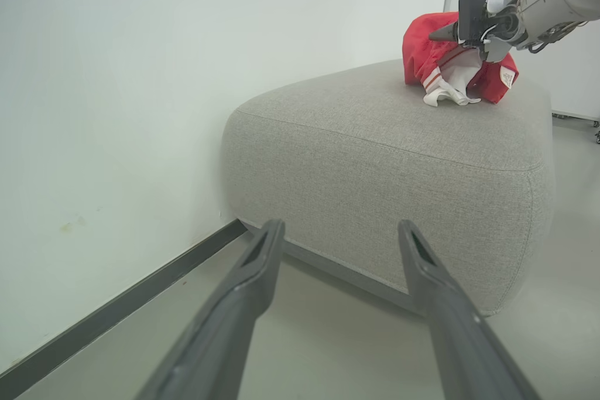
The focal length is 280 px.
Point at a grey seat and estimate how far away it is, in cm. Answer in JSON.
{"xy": [351, 159], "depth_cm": 39.8}
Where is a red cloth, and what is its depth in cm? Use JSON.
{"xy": [424, 51], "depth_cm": 43.6}
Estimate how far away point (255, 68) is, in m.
0.595
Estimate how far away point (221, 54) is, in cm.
51.9
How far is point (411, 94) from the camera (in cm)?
46.9
